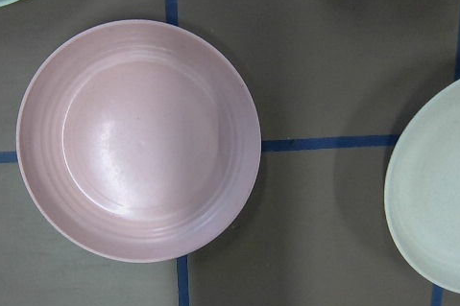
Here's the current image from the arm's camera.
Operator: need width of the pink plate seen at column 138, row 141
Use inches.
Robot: Close to 8.1 inches.
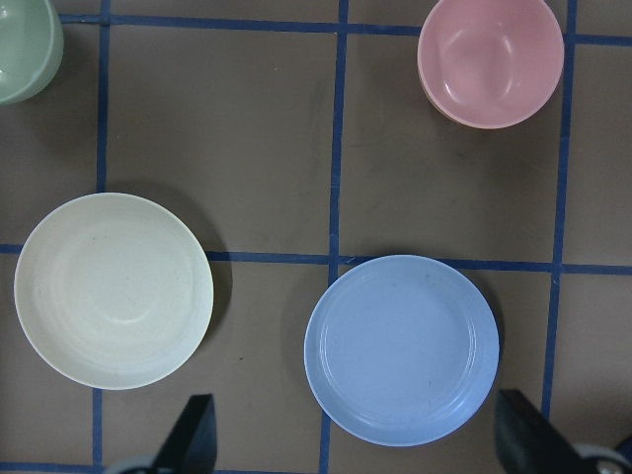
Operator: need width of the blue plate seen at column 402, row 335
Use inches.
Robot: Close to 8.0 inches.
